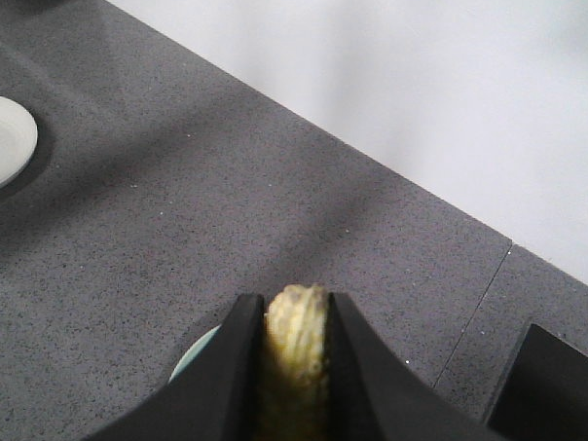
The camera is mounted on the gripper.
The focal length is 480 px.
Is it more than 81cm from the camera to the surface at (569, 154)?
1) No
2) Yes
1) No
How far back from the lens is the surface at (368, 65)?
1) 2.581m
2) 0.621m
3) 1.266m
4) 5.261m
2) 0.621m
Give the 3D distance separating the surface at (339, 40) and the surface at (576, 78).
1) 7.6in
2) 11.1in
2) 11.1in
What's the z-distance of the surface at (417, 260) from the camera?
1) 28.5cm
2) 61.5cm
2) 61.5cm
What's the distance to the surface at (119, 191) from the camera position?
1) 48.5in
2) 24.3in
2) 24.3in
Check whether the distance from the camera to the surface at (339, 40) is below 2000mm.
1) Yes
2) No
1) Yes
